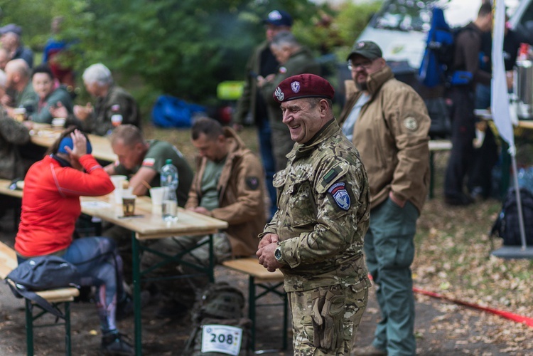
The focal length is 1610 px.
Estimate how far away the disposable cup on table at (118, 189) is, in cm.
1318.7
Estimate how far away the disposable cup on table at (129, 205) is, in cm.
1183.6
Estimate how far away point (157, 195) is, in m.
12.33
